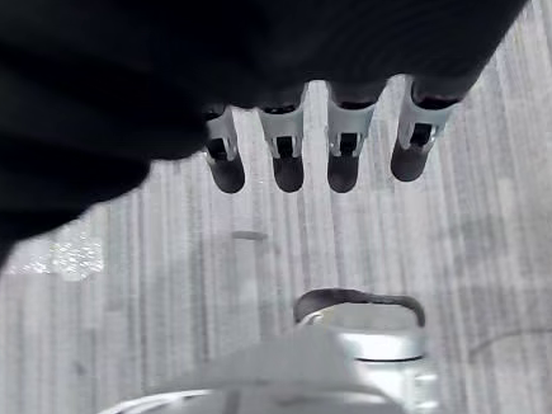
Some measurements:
What's the camera depth reading for the spot at pixel (472,29)?
A) 0.08 m
B) 0.06 m
Answer: A)
Depth to the spot at pixel (462,410), please.
A) 0.31 m
B) 0.58 m
Answer: B)
Compute the norm of the vector from the spot at pixel (151,254) to the spot at pixel (473,174).
A) 1.09 m
B) 0.76 m
C) 0.53 m
Answer: C)
Which has the lower depth value, the spot at pixel (425,85) or the spot at pixel (473,174)?
A) the spot at pixel (425,85)
B) the spot at pixel (473,174)
Answer: A)
What's the camera depth reading for the spot at pixel (527,385)?
A) 0.56 m
B) 0.36 m
C) 0.89 m
D) 0.23 m
Answer: A)
Can you tell how far the spot at pixel (188,198) is from the camera?
A) 0.44 m
B) 1.04 m
C) 0.28 m
D) 0.67 m
Answer: D)
What's the as-the-crow-flies distance from the spot at pixel (188,198) to the spot at pixel (425,85)?
A) 0.33 m
B) 0.60 m
Answer: B)
Camera-to-spot at pixel (151,254) range?
A) 0.14 m
B) 0.67 m
C) 0.30 m
Answer: B)
